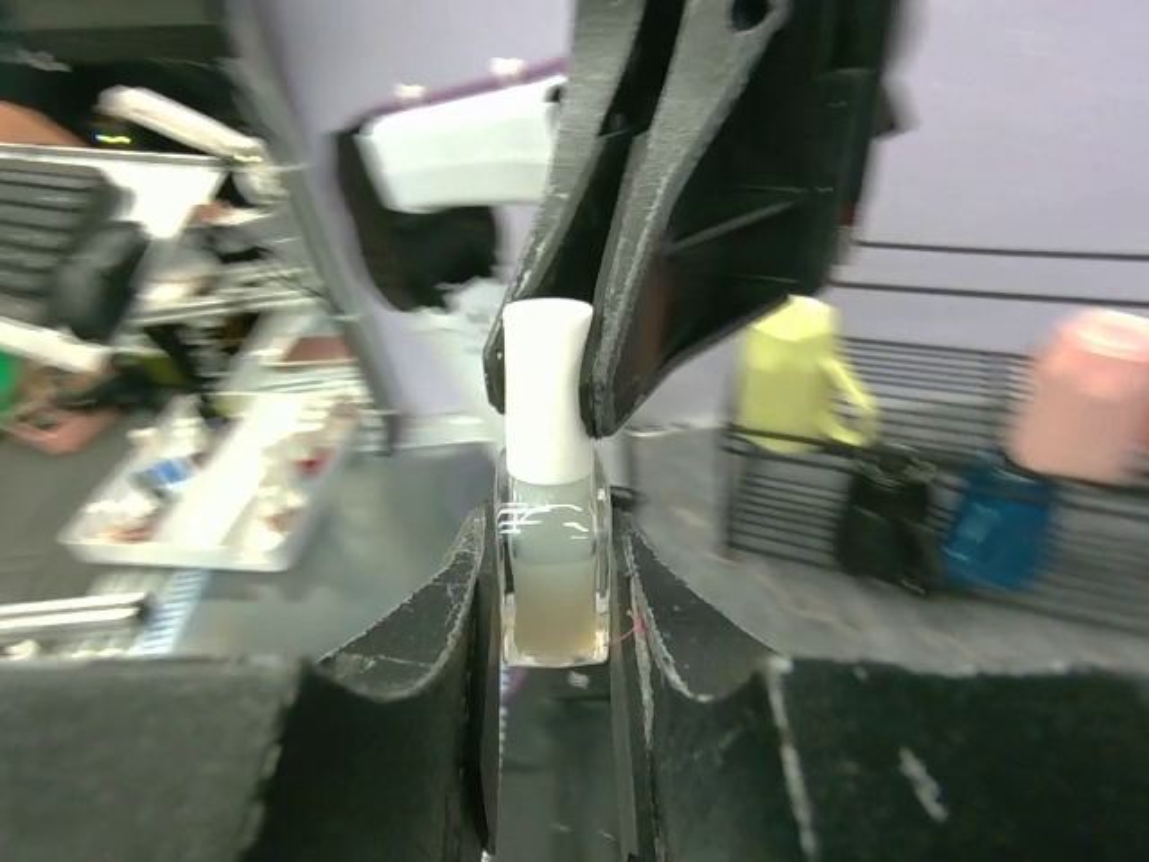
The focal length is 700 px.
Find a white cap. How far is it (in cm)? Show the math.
Pixel: (544, 331)
Endpoints: (547, 298), (549, 483)
Span in the image = √((549 − 547)² + (483 − 298)²) = 185 px
Actual span ≈ 3.2 cm
Distance = focal length × actual span ÷ span in the image = 700 × 3.2 ÷ 185 = 12.1 cm
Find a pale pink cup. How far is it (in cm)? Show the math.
Pixel: (1079, 426)
Endpoints: (1068, 476), (1102, 309)
Span in the image = √((1102 − 1068)² + (476 − 309)²) = 170 px
Actual span ≈ 12.1 cm
Distance = focal length × actual span ÷ span in the image = 700 × 12.1 ÷ 170 = 49.8 cm
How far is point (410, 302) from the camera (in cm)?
47.4
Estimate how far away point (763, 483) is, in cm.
75.2
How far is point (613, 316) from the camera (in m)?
0.122
